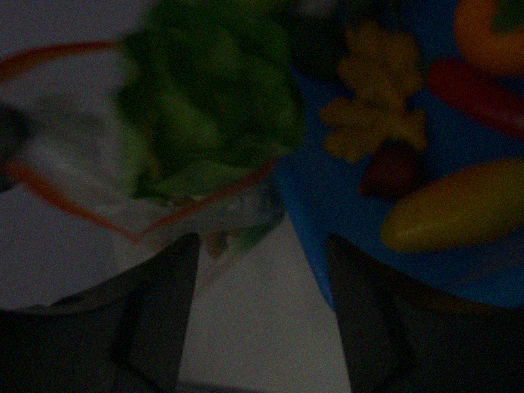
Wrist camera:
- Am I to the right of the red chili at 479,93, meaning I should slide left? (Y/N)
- N.
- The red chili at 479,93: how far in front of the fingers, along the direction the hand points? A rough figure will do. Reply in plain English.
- The red chili at 479,93 lies ahead of the gripper tips, along the gripper axis, by 5 in.
